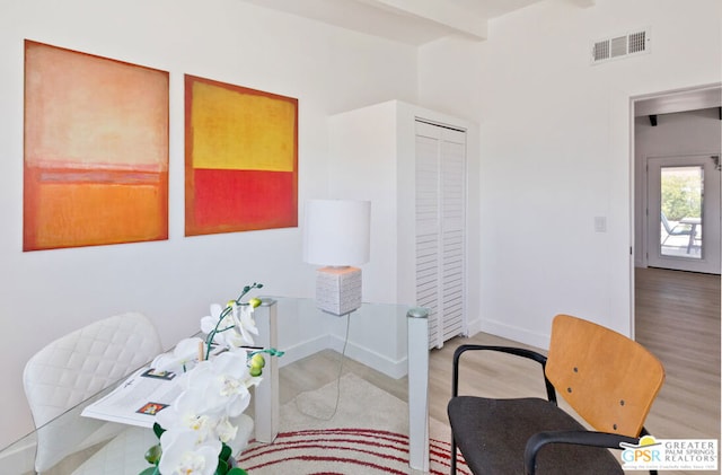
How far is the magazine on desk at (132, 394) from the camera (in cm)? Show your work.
Opposite edges: (80, 414), (183, 373)
Actual size ≈ 33.9 cm
Size in the image = sqrt((183 - 80)^2 + (414 - 373)^2) = 111 px
Focal length ≈ 390 px
Depth = focal length * actual size / size in the image = 390 * 33.9 / 111 = 119.1 cm
